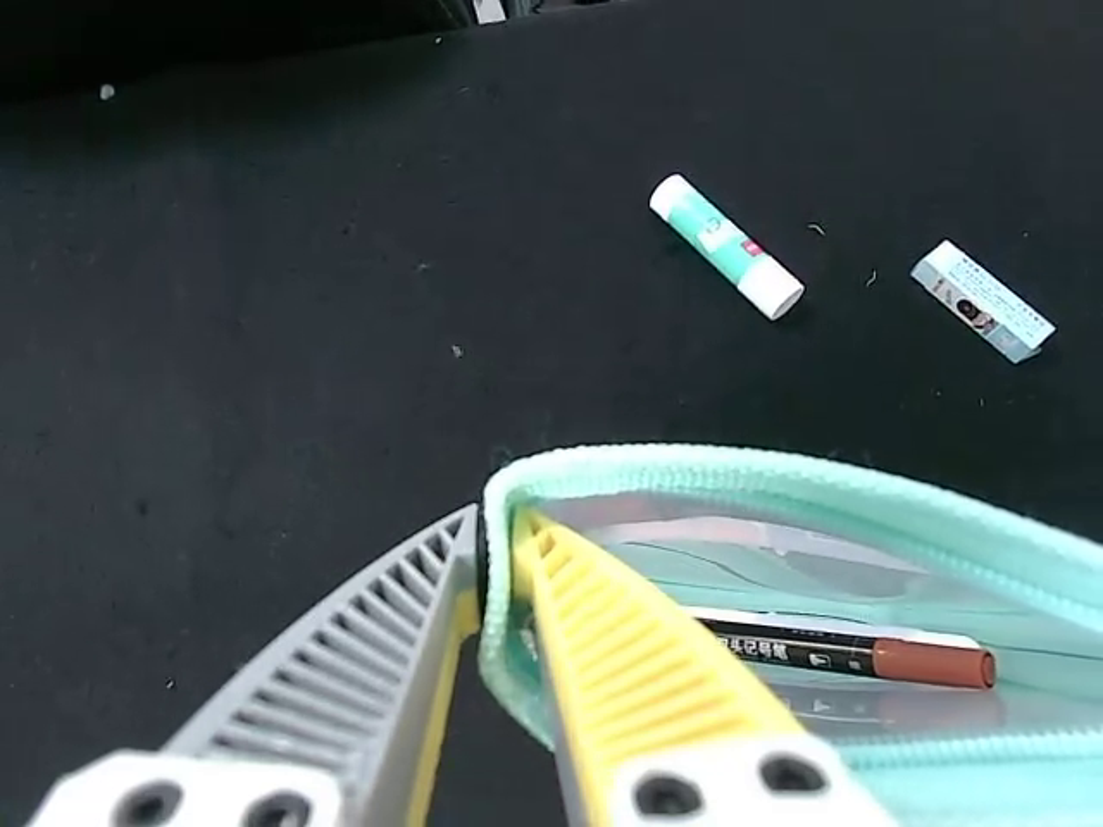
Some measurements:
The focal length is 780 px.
Along whichever side is longest, how long is the glue stick?
The maximum extent of the glue stick is roughly 6.9 centimeters.
How much is the width of the glue stick?
A grasp on the glue stick requires a jaw opening of about 1.7 centimeters.
Which is nearer to us in this shot, the dark marker or the glue stick?
Looking at the dark marker and the glue stick, the camera sits closer to the dark marker.
